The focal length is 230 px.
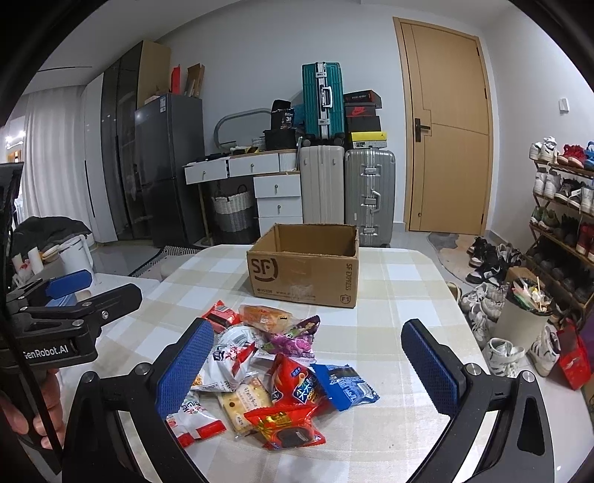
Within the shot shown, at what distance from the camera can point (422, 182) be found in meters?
1.98

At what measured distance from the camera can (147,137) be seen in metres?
1.60

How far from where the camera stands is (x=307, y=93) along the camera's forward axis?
1.41 metres

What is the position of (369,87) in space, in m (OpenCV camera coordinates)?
(0.588, -1.618, 1.655)

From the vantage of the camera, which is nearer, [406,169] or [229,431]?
[229,431]

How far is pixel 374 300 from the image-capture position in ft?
1.42

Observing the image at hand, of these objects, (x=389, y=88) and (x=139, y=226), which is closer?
(x=389, y=88)

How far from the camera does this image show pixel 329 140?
1.54m

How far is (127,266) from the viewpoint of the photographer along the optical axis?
1736 mm

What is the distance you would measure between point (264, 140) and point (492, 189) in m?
2.50

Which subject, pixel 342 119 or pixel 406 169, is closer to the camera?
pixel 342 119

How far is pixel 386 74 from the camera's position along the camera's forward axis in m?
1.56

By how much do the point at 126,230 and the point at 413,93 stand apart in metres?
3.63

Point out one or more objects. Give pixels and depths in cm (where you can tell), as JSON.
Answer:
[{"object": "blue packet", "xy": [345, 385], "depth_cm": 21.7}, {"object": "white kettle", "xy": [75, 256]}, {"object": "checked tablecloth", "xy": [401, 297], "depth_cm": 43.4}, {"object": "full waste bin", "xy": [523, 320]}, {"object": "purple packet", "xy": [293, 340], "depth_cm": 27.8}]

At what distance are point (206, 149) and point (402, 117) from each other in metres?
2.05

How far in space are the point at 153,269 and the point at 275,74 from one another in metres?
2.16

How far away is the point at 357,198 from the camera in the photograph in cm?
160.5

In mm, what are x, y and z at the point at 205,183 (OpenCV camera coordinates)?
(-936, -689, 1870)
